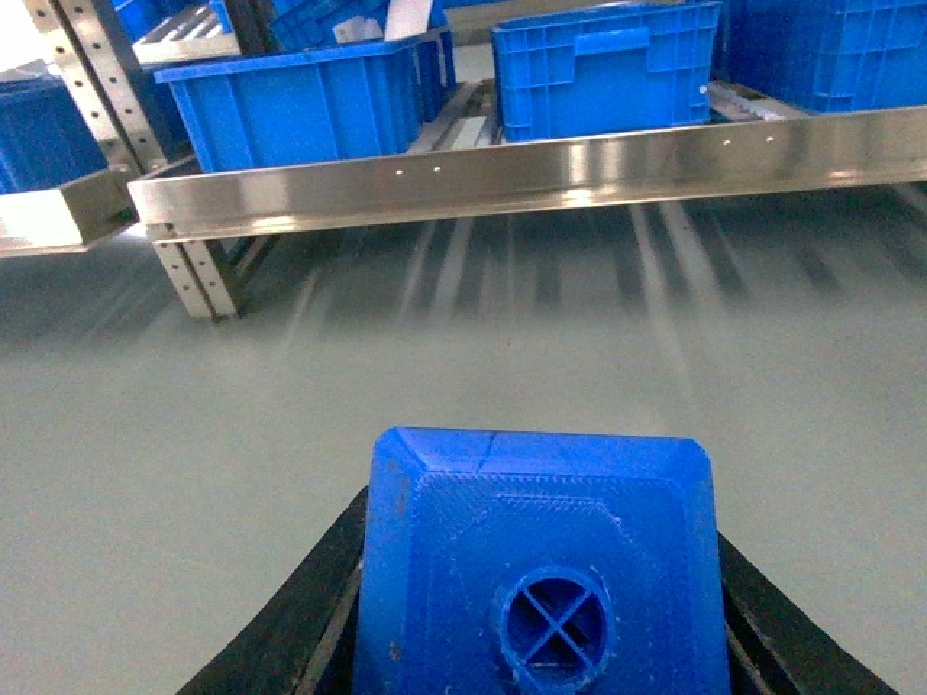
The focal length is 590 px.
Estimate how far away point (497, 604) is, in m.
0.065
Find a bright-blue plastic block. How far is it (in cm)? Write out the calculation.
Position in the image: (539, 563)
Edge pixels: (364, 561), (717, 561)
Apparent size = 717 - 364 = 353 px
Real size ≈ 4.1 cm
Distance from the camera = focal length · real size / apparent size = 590 · 4.1 / 353 = 6.9 cm
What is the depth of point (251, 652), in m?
0.060
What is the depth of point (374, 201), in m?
0.903
